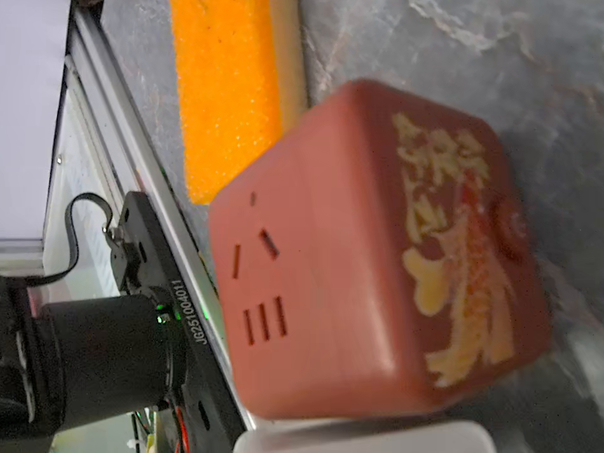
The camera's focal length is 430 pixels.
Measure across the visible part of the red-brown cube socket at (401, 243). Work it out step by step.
Physical size ~ 7.1 cm
Opposite edges: (219, 294), (521, 211)
Size in the image = sqrt((521 - 219)**2 + (294 - 211)**2) = 313 px
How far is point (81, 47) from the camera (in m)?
0.367
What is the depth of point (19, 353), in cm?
17.7
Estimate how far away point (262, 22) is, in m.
0.149
